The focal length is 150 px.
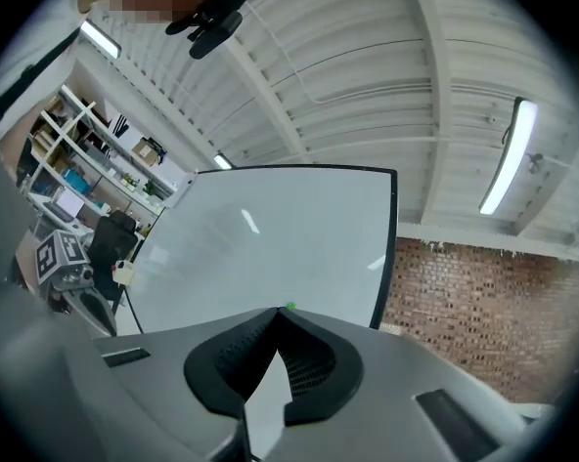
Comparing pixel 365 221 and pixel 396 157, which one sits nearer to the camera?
pixel 365 221

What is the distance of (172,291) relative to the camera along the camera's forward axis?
0.463 metres

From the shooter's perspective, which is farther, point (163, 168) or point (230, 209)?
point (163, 168)

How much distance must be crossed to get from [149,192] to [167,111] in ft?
5.034

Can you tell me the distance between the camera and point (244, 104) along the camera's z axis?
152.5 centimetres

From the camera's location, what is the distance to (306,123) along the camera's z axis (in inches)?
61.57

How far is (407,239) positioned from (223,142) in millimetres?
3408

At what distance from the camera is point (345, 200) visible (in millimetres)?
438

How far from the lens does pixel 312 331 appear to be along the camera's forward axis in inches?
2.85

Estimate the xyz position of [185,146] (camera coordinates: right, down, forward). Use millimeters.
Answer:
(-2080, -1739, 2340)

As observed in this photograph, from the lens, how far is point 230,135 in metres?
2.079

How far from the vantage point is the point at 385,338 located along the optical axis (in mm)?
56

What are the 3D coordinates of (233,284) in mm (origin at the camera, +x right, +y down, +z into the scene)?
(-167, 162, 409)

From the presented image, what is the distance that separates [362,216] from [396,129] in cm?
155.0

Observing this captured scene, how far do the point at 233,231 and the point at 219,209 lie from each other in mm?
170

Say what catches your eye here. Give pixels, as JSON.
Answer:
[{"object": "magnet", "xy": [289, 306]}]

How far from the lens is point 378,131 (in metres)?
1.286
